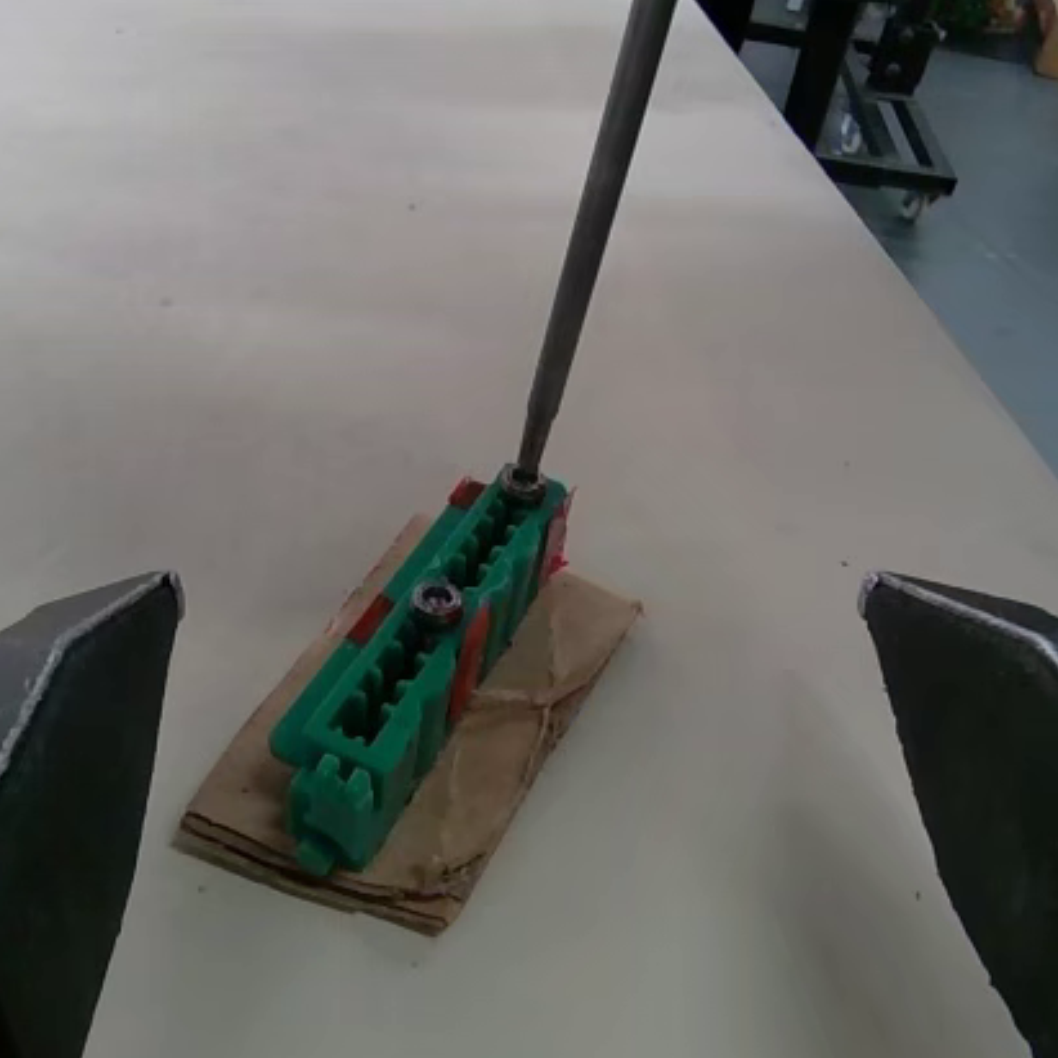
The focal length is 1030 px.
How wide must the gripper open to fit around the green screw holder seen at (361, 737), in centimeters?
Somewhere near 1.3 centimeters.
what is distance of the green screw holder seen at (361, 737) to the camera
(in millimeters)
91 millimeters, roughly.
